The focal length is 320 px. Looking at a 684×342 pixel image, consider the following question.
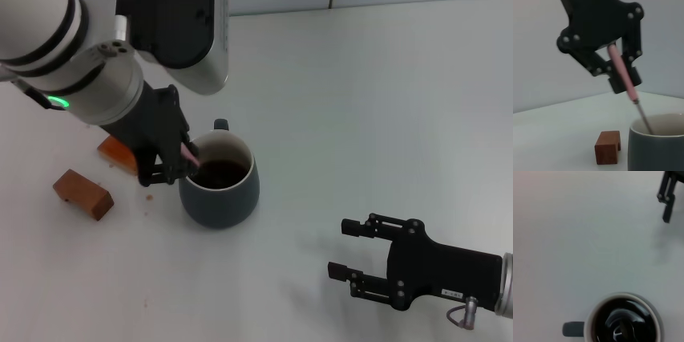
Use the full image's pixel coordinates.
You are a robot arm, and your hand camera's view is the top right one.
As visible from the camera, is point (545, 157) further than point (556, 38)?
No

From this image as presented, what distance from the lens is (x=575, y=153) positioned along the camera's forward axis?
509 mm

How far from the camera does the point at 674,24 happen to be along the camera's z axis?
0.762 meters

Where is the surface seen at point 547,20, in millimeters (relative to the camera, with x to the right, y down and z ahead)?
(-134, -170, 866)

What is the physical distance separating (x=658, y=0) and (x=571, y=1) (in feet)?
1.692

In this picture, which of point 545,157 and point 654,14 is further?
point 654,14

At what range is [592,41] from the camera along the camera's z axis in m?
0.325

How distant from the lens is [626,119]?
2.194 feet

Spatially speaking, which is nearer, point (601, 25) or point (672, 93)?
point (601, 25)

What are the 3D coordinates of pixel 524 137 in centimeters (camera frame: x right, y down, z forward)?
(-14.4, 10.1, 62.8)

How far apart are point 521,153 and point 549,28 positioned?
42.5 centimetres

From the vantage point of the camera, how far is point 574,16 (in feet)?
1.043

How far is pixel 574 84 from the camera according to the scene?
92.5cm

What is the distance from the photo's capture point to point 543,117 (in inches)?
30.08

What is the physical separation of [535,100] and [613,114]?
260mm

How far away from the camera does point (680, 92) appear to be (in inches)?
31.22

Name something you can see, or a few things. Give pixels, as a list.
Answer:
- pink spoon (623, 75)
